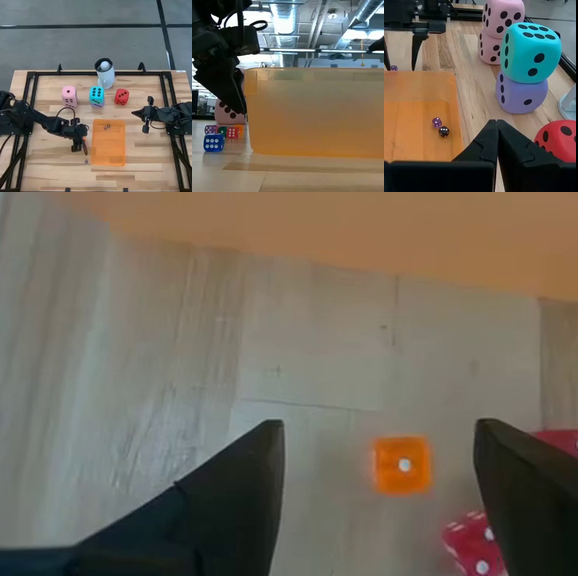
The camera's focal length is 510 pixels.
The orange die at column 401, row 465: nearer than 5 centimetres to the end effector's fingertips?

Yes

